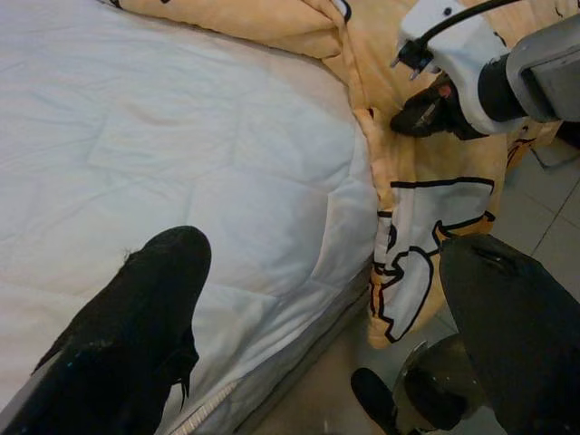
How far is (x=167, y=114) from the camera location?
1.162 ft

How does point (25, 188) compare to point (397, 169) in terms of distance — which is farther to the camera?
point (397, 169)

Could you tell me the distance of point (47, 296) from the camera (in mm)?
256

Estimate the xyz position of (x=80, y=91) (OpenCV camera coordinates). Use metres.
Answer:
(-0.209, -0.126, 0.361)

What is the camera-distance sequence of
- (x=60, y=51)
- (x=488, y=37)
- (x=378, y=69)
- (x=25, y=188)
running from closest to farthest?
(x=488, y=37) → (x=25, y=188) → (x=378, y=69) → (x=60, y=51)

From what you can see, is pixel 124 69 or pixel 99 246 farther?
pixel 124 69

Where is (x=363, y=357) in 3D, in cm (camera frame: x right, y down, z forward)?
(16.3, 31.8, 85.0)

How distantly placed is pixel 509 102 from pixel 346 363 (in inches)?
28.21

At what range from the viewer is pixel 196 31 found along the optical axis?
423 mm

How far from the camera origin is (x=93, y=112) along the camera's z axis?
34.7 cm

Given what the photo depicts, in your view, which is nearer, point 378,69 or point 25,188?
point 25,188

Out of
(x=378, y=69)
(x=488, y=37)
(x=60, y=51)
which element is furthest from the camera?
(x=60, y=51)

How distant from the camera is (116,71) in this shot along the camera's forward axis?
38.0 cm

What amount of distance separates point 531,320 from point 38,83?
1.454 feet

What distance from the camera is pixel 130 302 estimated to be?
0.217ft

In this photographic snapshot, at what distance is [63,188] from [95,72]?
0.147 m

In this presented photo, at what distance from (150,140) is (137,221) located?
8.5cm

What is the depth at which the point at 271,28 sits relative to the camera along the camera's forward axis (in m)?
0.395

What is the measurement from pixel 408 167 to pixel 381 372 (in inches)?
24.42

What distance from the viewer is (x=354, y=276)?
402mm

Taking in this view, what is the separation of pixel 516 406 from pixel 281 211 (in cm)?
26.8

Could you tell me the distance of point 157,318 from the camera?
70mm

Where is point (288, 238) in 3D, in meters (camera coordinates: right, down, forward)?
(-0.004, 0.017, 0.322)
